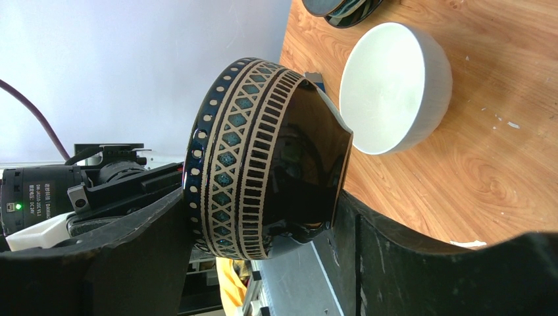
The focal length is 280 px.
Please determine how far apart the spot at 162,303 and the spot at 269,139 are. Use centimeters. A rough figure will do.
Roughly 7 centimeters.
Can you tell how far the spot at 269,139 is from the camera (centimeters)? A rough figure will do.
Roughly 11 centimeters.
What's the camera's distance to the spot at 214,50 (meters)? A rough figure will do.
Roughly 0.67 meters.
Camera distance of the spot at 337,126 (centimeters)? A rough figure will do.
Roughly 13 centimeters.
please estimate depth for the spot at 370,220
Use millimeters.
Roughly 94 millimeters.
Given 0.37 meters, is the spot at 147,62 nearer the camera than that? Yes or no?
No.
